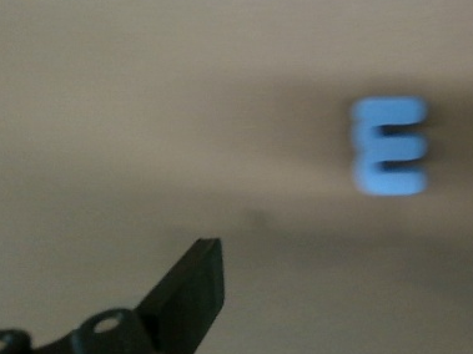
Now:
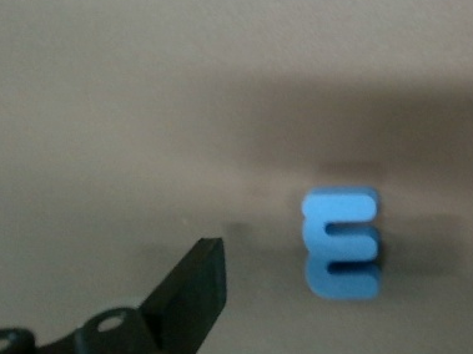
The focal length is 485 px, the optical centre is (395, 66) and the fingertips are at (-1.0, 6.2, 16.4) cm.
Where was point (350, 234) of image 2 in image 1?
[400, 137]
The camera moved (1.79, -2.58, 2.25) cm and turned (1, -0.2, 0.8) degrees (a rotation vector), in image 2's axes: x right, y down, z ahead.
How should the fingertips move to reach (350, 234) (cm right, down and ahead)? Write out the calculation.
Match in image 1: (400, 137)
Lens distortion: small
Corrected for the turn = (400, 137) rotated by (-1, 0.2, -0.8) degrees = (403, 146)
Parallax in y = 146 - 234 = -88 px
Pixels from centre = 146 - 66 = 80 px
Depth = (focal length · move down - pixels from centre · move ahead) / parallax = (485 · (-2.58) - 80 · 2.25) / (-88) = (-1251.3 - 180) / (-88) = -1431.3 / (-88) = 16.3 cm
Right of the camera = (x - centre x) · depth / focal length = (350 - 395) · 16.3 / 485 = -1.5 cm
Down from the camera = (y - centre y) · depth / focal length = (234 - 66) · 16.3 / 485 = 5.6 cm
From the fingertips = (right, down, depth) - fingertips = (-1.5, 5.6, 16.3) - (-1.0, 6.2, 16.4) = (-0.5, -0.6, -0.1) cm
Is that point where the fingertips would close? yes
